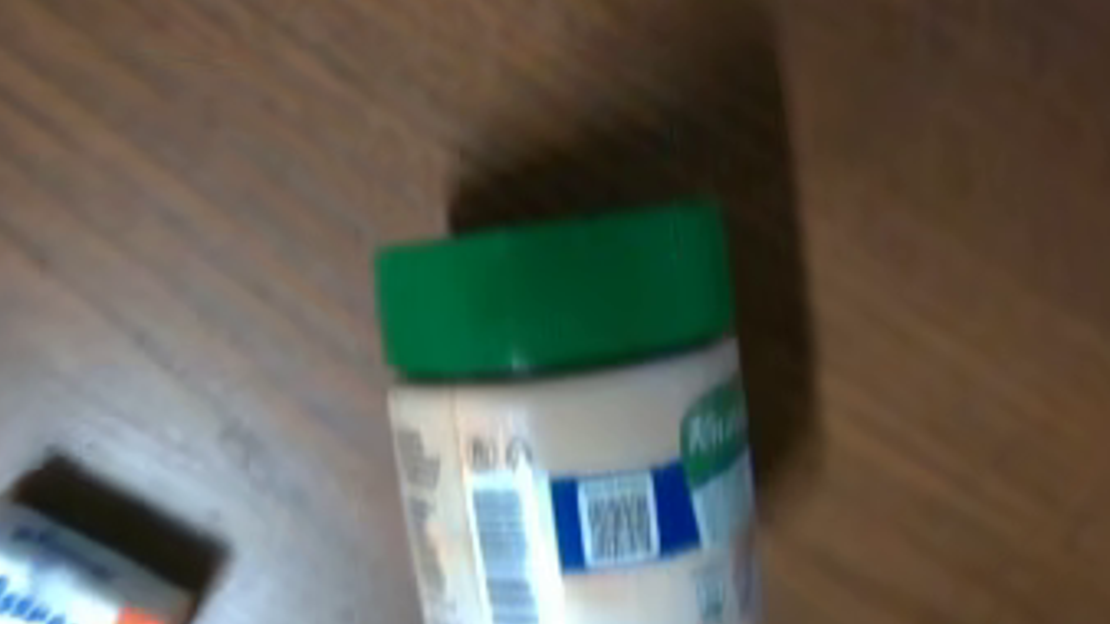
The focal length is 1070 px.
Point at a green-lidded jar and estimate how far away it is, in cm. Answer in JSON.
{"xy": [559, 320], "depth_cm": 17.8}
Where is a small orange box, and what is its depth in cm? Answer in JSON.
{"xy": [41, 622], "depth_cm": 23.0}
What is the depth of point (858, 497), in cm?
24.3
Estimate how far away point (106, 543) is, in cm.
25.6
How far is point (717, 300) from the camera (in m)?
0.190
